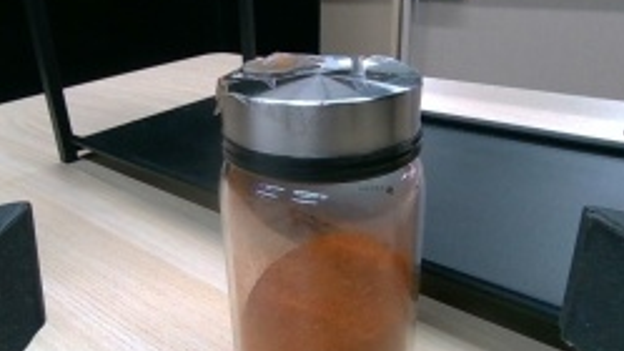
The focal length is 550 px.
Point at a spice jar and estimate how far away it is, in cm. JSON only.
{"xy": [324, 179], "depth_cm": 15.9}
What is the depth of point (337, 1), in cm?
193.8
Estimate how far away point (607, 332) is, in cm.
8.7
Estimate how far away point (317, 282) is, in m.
0.169
